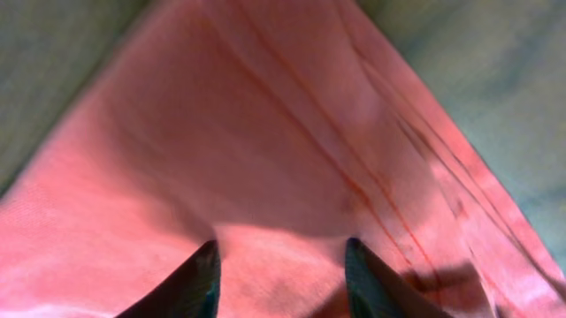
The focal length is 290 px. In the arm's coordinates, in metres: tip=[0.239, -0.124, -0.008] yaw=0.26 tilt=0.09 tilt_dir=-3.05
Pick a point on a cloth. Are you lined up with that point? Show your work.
Cloth: pixel (258, 135)
Where the gripper would land: (281, 248)
Gap right in the picture ≈ -0.006 m
Gap up in the picture ≈ 0.042 m
Picture right, in the arm's axes = (cos(yaw), sin(yaw)) = (cos(0.26), sin(0.26)) = (0.966, 0.257)
Picture up, in the arm's axes = (-sin(yaw), cos(yaw)) = (-0.257, 0.966)
Move = gap right × picture right + gap up × picture up = -0.006 × (0.966, 0.257) + 0.042 × (-0.257, 0.966) = (-0.017, 0.039) m
Target = tip + move = (0.239, -0.124) + (-0.017, 0.039) = (0.222, -0.085) m
Distance to move = √((-0.017)² + 0.039²) = 0.043 m
Lined up (within 0.02 m)? 0.043 ≥ 0.02, so no
